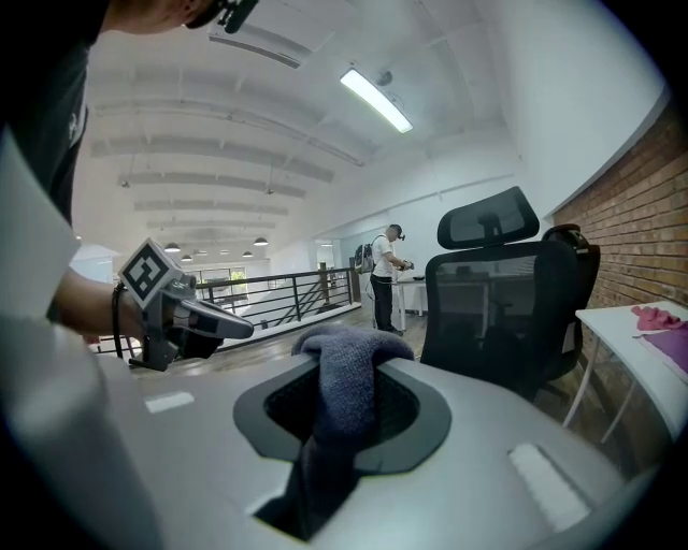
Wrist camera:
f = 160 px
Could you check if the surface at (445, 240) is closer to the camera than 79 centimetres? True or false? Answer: True.
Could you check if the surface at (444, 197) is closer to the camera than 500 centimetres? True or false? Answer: True.
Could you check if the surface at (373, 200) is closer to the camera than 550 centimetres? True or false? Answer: True.
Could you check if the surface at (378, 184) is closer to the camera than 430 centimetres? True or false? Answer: True.
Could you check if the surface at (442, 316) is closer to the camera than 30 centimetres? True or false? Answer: False.
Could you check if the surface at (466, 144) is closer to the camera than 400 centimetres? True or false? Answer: True.
